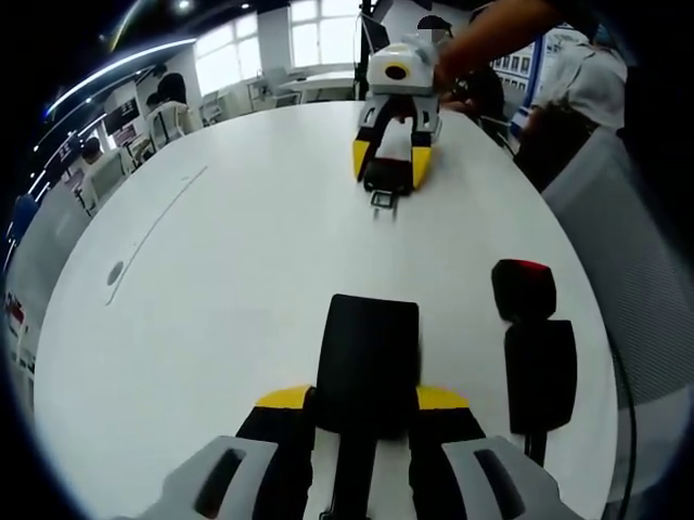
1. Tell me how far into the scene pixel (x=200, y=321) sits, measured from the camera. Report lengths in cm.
14.9 cm
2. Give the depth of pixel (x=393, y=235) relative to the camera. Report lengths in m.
0.196 m
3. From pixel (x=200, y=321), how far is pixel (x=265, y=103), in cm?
458.5 cm
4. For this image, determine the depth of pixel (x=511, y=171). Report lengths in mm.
289 mm
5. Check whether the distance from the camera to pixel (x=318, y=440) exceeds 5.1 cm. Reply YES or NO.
YES
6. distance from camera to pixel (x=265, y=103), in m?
3.006 m
